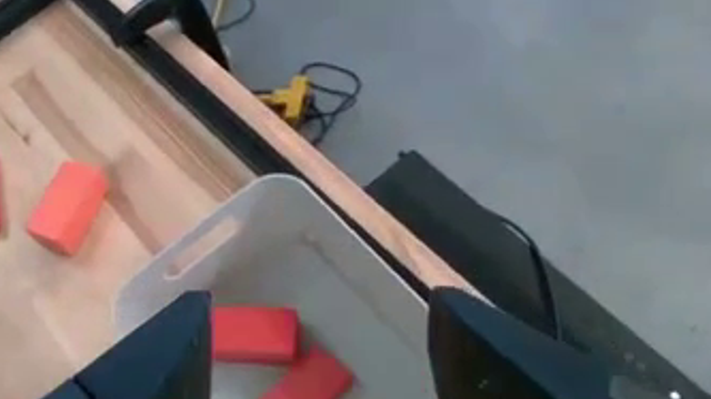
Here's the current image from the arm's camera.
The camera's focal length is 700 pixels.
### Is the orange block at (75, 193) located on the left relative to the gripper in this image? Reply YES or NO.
YES

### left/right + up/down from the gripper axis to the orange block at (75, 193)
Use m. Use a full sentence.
The in-plane displacement from the gripper axis to the orange block at (75, 193) amounts to 0.148 metres left and 0.118 metres down.

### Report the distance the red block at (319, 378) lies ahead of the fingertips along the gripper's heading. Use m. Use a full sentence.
Along where the gripper points, the separation between its tips and the red block at (319, 378) is 0.262 metres.

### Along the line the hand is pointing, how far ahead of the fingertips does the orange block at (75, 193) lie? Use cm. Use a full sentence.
Measured along the approach axis, the fingertips are short of the orange block at (75, 193) by 37.9 centimetres.

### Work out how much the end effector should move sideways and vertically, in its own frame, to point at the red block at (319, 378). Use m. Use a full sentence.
Aligning the claw with the red block at (319, 378) in the gripper's frame takes 0.023 metres right and 0.196 metres down.

